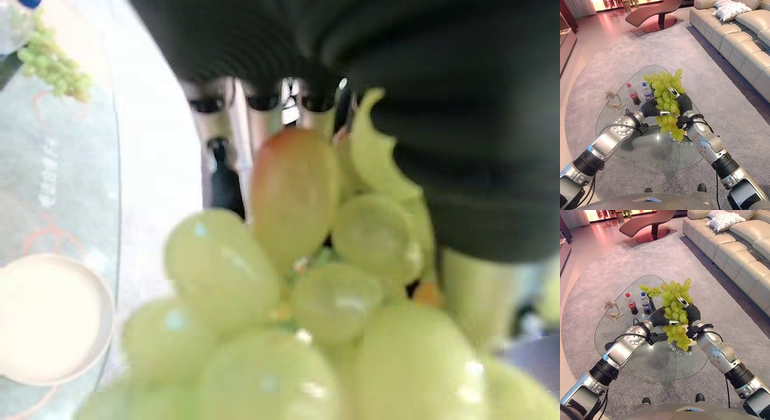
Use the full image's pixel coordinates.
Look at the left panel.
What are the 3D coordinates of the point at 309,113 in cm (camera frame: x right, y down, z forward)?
(0.9, -4.3, 10.6)

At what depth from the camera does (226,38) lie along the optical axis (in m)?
0.065

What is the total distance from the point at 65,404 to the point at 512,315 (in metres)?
0.541

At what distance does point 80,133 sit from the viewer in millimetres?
606

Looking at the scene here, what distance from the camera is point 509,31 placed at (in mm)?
39

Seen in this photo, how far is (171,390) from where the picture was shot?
73 millimetres

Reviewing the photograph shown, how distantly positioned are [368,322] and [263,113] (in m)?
0.081

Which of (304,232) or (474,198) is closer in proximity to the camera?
(474,198)

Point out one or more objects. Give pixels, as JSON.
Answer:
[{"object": "pale plate", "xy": [49, 319]}]

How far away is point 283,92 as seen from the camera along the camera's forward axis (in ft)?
0.333

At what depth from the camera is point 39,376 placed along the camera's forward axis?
361mm

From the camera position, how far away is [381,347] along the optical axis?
0.067 meters

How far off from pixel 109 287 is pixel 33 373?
0.182 m

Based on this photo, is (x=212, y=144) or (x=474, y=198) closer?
(x=474, y=198)

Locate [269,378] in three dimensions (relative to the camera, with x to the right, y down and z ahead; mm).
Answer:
(-4, 38, 69)

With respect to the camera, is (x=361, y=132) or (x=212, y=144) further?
(x=212, y=144)

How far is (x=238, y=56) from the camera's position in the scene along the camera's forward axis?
71 millimetres
